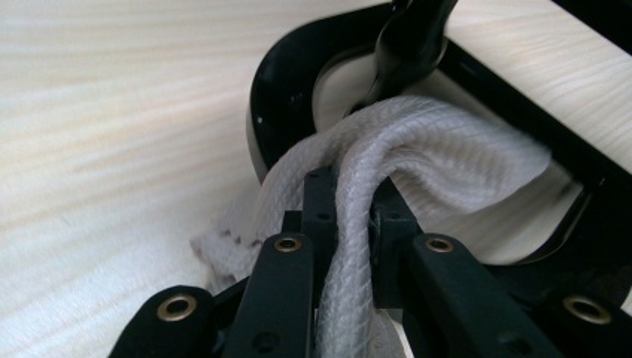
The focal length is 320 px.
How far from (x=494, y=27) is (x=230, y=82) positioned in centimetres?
31.6

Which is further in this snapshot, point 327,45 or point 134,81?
point 327,45

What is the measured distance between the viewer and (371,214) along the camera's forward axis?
9.0 cm

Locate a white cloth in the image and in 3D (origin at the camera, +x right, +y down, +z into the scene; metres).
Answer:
(418, 149), at (0.039, -0.011, 0.124)

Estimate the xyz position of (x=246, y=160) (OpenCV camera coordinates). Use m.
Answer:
(-0.039, -0.011, 0.183)

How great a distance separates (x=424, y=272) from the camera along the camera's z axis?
0.220ft

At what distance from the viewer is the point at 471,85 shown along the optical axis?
0.892 feet

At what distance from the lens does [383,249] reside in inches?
3.21

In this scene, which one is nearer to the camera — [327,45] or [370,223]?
[370,223]

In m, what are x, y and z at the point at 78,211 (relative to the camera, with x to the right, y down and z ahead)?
(-0.108, 0.014, 0.146)

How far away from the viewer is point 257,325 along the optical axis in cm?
5.2

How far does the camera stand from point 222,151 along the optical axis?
182 mm

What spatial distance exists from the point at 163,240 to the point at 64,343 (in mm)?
49

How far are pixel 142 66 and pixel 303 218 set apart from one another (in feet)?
0.59

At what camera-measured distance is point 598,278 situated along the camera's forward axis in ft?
0.60

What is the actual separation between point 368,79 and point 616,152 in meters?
0.23

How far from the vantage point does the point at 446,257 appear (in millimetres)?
70
